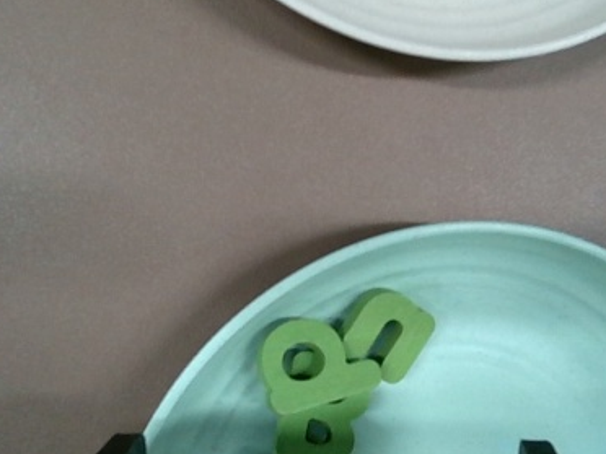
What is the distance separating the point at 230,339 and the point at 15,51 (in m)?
0.101

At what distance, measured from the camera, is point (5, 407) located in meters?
0.187

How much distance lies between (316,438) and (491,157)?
0.102m

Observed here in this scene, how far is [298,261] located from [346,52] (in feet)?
0.214

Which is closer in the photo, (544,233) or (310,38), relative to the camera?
(544,233)

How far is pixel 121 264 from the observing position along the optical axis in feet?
0.621

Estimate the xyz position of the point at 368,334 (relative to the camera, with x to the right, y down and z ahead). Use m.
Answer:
(0.019, 0.031, 0.180)

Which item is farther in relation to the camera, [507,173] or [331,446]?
[507,173]

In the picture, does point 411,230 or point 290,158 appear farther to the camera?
point 290,158

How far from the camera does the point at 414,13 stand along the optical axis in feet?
0.610

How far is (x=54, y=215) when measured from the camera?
0.187 m

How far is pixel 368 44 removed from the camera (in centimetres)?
19.4

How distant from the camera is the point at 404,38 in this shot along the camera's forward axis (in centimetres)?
17.3

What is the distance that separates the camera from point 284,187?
193 millimetres

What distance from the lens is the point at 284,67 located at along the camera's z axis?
19.2 cm

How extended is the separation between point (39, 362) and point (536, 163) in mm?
162

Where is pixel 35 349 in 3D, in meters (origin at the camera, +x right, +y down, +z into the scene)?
(-0.075, 0.035, 0.188)

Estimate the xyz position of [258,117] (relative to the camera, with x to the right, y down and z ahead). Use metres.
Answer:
(-0.013, -0.033, 0.192)

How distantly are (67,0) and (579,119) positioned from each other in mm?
160

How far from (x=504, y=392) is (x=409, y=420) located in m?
0.032

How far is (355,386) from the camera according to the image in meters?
0.175
